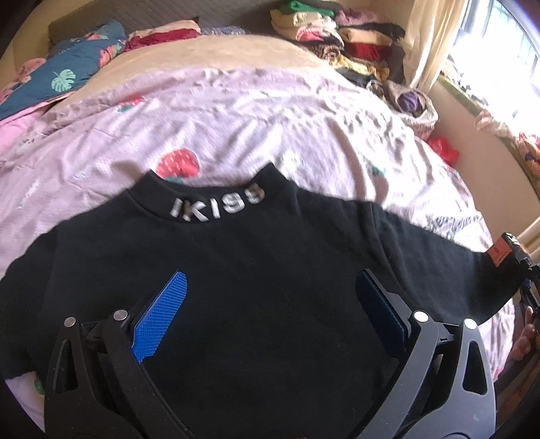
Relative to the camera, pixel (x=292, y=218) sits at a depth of 20 cm.
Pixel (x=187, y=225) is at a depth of 18 cm.
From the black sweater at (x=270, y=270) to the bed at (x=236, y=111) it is 28 cm.
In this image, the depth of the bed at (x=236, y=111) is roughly 32 cm.
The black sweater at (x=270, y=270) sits 17 cm from the camera.
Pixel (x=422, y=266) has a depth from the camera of 19 cm.
